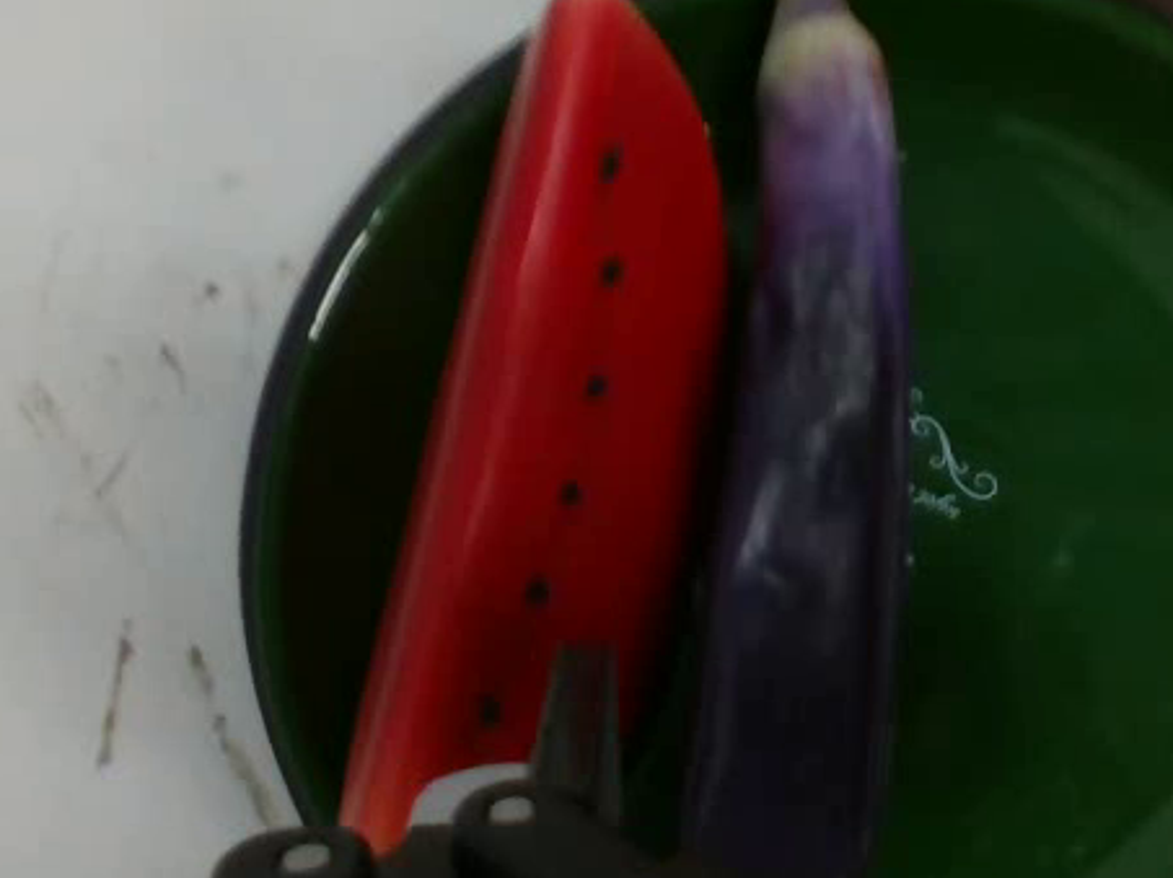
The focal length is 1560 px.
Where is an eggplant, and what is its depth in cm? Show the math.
Pixel: (811, 446)
Edges: (738, 420), (905, 437)
Size in pixels = √((905 − 738)² + (437 − 420)²) = 168 px
Physical size ≈ 2.8 cm
Depth = focal length × physical size ÷ size in pixels = 1560 × 2.8 ÷ 168 = 26.0 cm
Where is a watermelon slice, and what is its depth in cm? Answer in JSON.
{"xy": [560, 431], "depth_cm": 25.0}
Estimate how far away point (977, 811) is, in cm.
29.7
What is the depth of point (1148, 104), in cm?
28.5
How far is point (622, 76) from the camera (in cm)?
24.5
